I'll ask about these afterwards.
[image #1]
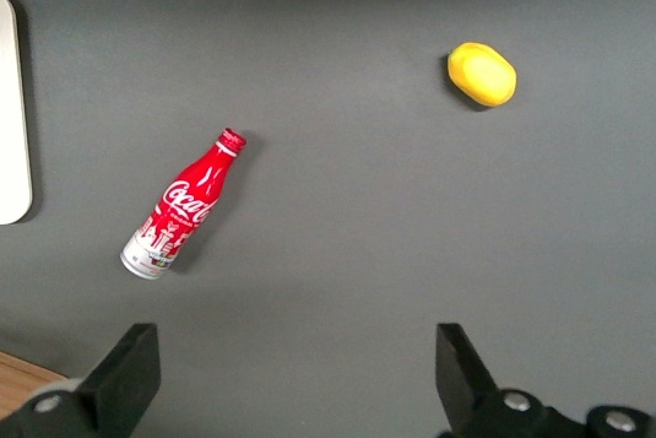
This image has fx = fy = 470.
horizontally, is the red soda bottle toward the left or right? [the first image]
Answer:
Left
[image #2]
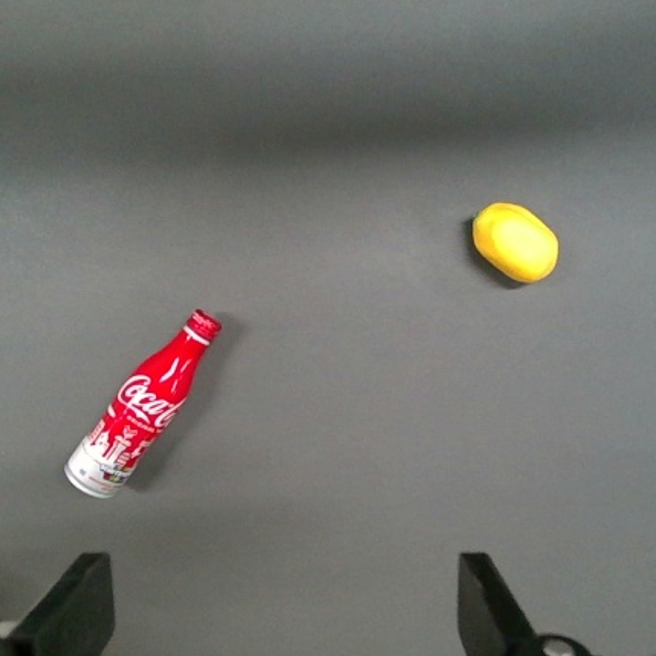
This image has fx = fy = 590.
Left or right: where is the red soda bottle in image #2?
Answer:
Left
